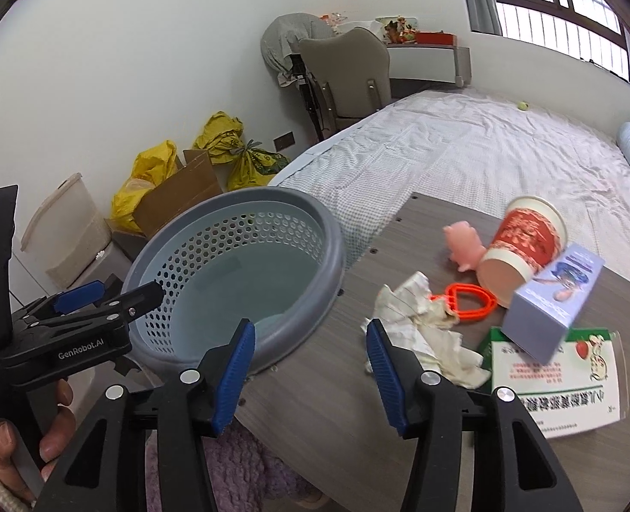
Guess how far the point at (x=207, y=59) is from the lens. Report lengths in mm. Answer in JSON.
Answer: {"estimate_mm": 1011}
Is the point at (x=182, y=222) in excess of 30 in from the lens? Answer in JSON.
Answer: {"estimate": false}
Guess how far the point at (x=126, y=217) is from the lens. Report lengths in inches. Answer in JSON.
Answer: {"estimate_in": 29.8}
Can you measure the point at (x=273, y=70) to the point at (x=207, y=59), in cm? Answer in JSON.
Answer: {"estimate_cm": 44.4}
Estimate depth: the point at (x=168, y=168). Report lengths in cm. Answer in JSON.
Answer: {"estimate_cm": 84.9}
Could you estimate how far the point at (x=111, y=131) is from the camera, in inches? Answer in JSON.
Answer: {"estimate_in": 32.4}
